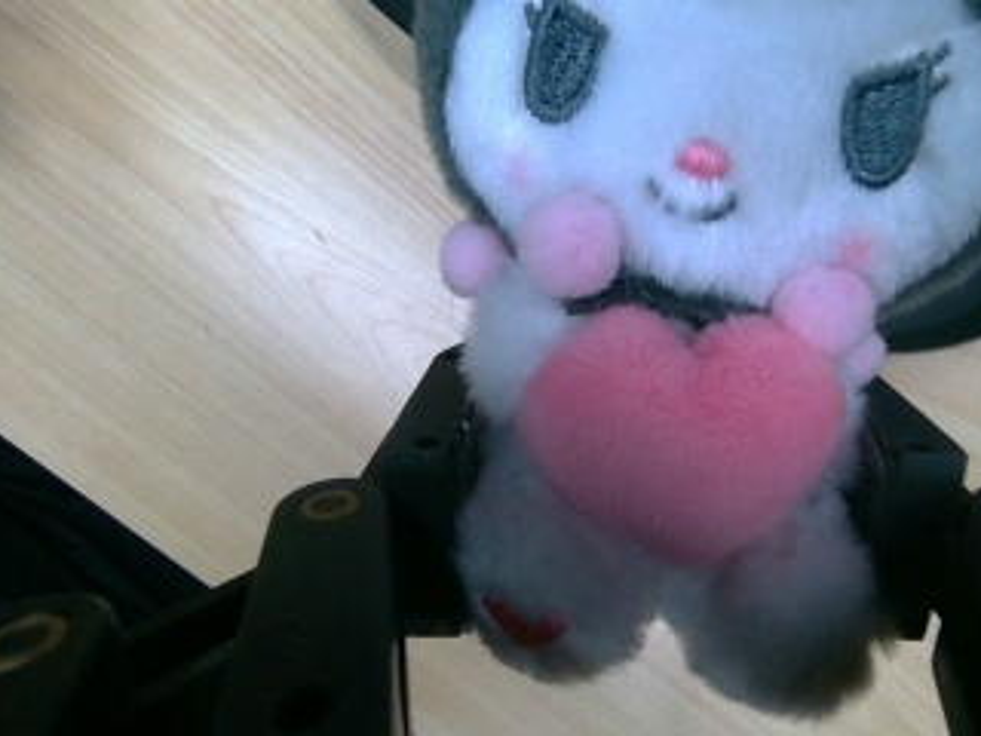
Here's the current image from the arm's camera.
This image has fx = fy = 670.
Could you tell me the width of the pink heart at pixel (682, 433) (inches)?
1.2 in

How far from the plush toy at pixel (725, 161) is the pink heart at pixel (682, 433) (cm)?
2.8 cm

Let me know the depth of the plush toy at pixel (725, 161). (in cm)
6.7 cm

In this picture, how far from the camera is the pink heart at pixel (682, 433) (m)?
0.068 m

